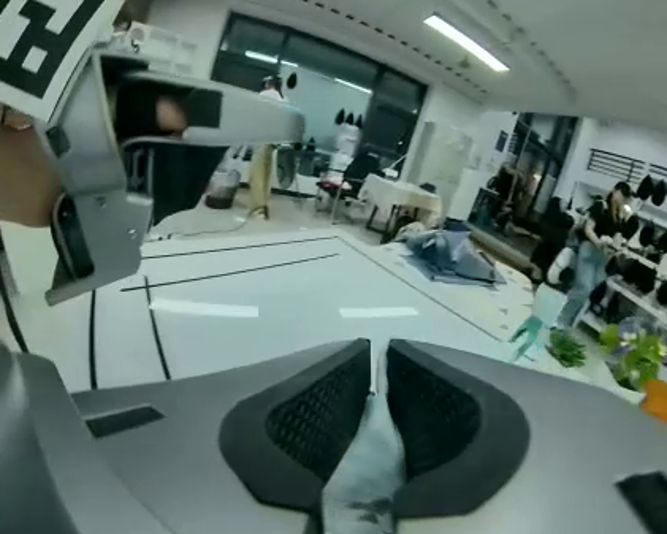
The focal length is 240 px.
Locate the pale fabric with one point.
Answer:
[360, 461]

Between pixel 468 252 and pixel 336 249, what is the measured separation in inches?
23.20

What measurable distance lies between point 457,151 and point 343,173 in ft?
6.571

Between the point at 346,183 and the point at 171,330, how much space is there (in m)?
2.861

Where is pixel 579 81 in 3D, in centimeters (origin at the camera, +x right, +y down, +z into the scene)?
(296.3, -218.8, 141.3)

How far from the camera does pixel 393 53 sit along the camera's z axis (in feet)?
8.525

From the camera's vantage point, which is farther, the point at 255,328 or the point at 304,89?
the point at 304,89

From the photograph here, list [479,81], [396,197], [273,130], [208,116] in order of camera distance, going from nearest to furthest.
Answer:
[208,116]
[273,130]
[396,197]
[479,81]

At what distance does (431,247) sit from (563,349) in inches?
27.23

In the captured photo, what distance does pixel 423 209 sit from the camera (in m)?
2.633

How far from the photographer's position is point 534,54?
139.5 centimetres

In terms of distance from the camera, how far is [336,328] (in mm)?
345

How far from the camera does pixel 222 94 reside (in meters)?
0.103

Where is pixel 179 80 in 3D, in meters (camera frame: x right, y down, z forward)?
(-0.082, -0.087, 0.090)

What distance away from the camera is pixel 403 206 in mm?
2623

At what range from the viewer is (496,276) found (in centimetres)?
89.6

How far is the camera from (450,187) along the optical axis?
11.832ft

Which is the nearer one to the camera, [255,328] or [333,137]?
[255,328]
